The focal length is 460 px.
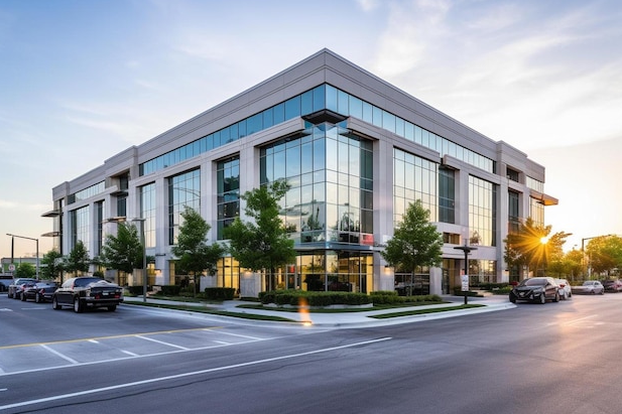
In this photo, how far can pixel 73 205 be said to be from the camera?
72999 millimetres

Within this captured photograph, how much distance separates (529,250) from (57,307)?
43.7 meters

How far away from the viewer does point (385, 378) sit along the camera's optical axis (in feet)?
29.4

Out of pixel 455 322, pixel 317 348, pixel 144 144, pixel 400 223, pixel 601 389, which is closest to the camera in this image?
pixel 601 389

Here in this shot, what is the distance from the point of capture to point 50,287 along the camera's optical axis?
33.4m

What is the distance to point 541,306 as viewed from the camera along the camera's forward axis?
28.6m

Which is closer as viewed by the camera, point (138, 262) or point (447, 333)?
point (447, 333)

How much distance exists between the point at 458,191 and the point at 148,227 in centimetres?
3286

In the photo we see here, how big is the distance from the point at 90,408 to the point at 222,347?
19.5 ft

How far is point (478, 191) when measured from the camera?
4778cm

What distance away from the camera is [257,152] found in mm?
36098

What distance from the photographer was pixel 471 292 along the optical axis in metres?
38.6

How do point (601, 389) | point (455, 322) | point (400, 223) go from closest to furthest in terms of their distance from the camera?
point (601, 389) < point (455, 322) < point (400, 223)

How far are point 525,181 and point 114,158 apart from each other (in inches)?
2041

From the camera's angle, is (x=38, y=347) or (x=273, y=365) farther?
(x=38, y=347)

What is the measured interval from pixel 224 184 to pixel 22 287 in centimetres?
1807

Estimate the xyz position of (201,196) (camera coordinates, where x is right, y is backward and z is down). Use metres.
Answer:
(-9.93, -41.69, -0.92)

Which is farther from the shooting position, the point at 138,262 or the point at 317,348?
the point at 138,262

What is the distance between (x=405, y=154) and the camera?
37777mm

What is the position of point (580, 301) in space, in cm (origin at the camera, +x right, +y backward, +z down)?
(1928, -3298, 678)

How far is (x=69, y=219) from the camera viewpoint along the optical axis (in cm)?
7526

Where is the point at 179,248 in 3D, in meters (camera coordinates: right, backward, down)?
(-9.37, -33.01, 2.95)

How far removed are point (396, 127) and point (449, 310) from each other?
57.4 feet
